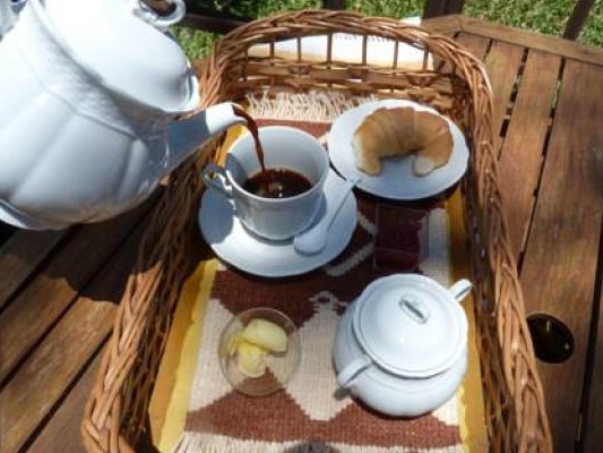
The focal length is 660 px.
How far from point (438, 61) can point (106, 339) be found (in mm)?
645

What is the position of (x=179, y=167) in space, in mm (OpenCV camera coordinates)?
(-142, -69, 780)

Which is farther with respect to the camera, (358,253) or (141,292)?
(358,253)

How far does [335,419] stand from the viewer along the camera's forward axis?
0.71 metres

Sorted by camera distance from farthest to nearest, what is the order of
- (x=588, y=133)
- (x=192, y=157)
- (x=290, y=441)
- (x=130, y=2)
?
1. (x=588, y=133)
2. (x=192, y=157)
3. (x=290, y=441)
4. (x=130, y=2)

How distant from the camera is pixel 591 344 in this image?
770mm

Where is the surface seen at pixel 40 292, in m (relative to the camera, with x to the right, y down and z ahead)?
(-0.31, 0.08, 0.79)

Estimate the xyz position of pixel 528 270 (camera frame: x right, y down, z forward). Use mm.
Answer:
(286, 55, 830)

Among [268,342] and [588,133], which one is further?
[588,133]

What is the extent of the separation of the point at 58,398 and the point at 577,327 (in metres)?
0.59

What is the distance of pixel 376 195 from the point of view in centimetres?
87

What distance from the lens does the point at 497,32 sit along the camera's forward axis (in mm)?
1108

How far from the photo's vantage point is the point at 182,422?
0.70 meters

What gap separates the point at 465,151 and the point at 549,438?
425 millimetres

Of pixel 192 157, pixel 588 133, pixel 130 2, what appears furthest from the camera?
pixel 588 133

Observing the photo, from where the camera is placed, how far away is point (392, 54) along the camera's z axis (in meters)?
1.06

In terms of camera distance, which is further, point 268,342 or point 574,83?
point 574,83

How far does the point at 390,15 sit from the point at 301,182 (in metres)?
1.25

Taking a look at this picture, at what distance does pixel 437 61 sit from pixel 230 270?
0.49m

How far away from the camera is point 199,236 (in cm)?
84

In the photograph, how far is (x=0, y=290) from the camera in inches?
30.7

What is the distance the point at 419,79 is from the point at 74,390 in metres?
0.62

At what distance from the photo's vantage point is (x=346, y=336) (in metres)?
0.68
